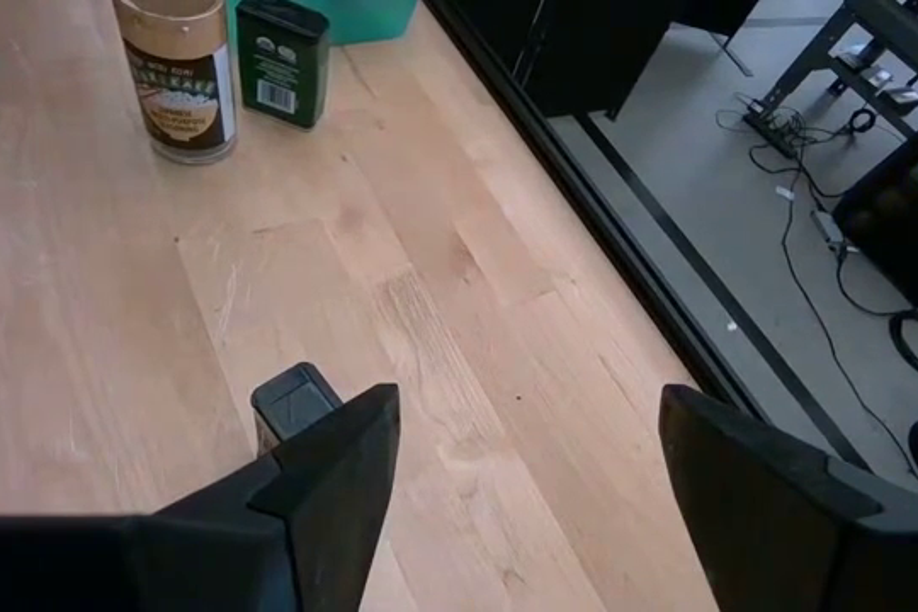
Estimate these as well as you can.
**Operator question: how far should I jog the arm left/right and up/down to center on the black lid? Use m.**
0.124 to the left, 0.107 up

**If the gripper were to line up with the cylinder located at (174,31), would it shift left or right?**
left

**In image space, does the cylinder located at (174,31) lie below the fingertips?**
no

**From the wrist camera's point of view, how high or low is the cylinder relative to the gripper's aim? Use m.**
0.094 up

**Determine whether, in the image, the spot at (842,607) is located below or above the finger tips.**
below

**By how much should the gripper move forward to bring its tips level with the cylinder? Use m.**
0.241

